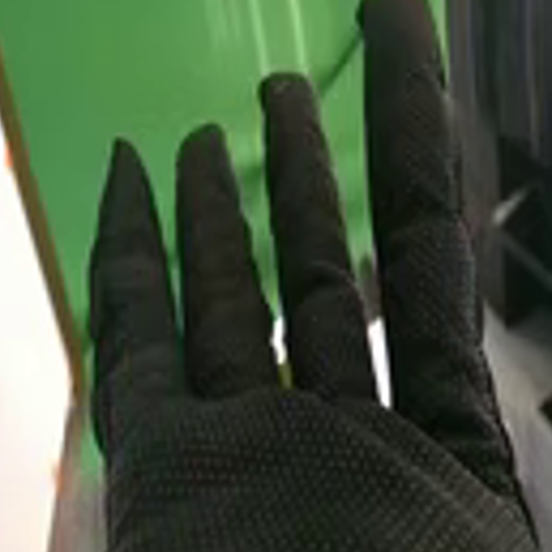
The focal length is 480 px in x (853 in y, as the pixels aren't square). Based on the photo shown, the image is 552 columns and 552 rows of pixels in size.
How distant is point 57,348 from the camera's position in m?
0.506

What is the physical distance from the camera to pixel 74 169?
51.88 inches

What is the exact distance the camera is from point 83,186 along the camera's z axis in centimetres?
133.5

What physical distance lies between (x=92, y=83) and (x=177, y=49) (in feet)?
0.768

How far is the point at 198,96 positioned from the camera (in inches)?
53.48

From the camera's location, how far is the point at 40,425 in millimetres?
427

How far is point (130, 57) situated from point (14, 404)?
0.998 metres

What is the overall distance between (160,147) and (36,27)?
1.182ft

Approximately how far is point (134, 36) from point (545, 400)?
2.755 meters

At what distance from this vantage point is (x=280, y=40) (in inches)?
54.07

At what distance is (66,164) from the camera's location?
130.9 cm

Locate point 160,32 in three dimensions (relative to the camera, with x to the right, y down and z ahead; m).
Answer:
(-0.316, -0.376, 1.291)

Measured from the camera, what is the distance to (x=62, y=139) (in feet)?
4.231

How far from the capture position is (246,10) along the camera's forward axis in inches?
52.45

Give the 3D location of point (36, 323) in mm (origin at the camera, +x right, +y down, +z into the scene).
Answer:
(-230, 25, 465)

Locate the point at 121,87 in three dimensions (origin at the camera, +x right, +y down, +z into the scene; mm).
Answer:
(-422, -291, 1300)
